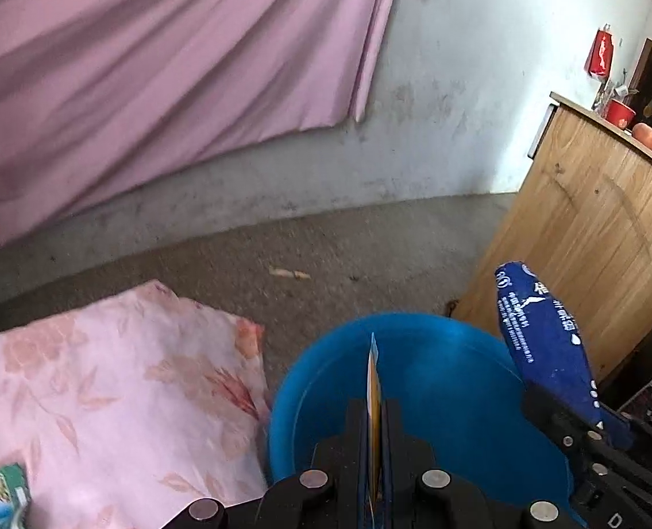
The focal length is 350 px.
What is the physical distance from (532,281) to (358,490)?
6.73 inches

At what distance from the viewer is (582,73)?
1.714m

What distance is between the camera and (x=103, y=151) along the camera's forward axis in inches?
28.24

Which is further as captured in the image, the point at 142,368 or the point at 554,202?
the point at 554,202

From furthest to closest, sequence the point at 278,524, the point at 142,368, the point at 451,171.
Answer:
1. the point at 451,171
2. the point at 142,368
3. the point at 278,524

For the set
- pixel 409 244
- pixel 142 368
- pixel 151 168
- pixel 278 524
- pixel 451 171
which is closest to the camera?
pixel 278 524

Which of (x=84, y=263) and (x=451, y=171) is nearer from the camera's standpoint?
(x=84, y=263)

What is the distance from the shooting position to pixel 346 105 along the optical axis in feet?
3.407

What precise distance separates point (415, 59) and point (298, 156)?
1.883 ft

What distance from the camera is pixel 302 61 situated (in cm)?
87.4

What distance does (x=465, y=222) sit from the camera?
5.241 feet

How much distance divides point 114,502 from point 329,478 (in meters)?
0.140

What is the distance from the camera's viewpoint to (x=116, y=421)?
0.160m

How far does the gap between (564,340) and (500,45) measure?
166.5 cm

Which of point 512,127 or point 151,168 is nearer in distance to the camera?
point 151,168

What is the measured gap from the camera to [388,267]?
117.9 centimetres

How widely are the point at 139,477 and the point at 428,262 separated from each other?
1225 mm

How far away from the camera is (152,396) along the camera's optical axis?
178 mm

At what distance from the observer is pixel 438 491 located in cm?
5.9

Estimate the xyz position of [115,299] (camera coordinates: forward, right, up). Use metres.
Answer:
(0.243, -0.167, -0.021)

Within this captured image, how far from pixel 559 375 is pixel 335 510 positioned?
0.494ft

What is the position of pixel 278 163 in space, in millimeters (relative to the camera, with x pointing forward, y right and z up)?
(1142, -160, 337)

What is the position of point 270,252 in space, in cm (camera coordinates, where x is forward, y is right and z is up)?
(112.9, -17.8, 4.2)
